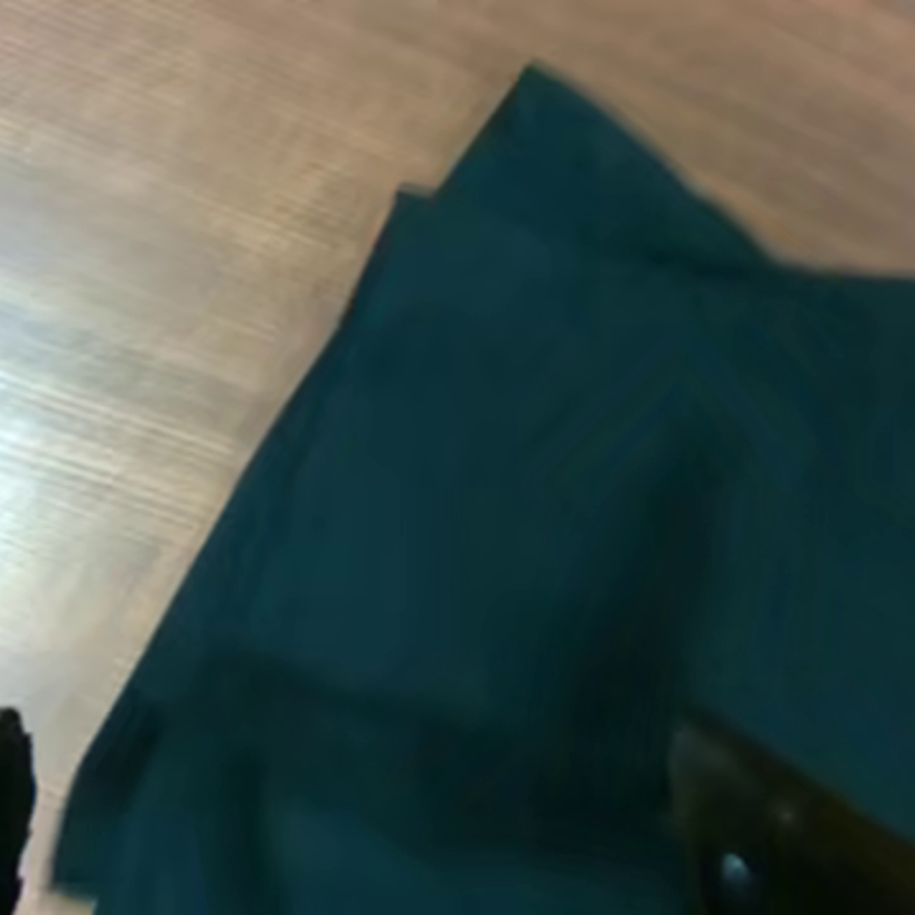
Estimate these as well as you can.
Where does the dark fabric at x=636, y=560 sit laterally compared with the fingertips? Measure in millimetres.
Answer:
82 millimetres right.
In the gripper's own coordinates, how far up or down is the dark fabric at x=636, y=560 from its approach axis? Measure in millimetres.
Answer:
61 millimetres down.
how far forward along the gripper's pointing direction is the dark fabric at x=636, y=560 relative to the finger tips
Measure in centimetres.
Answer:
13.3 centimetres.
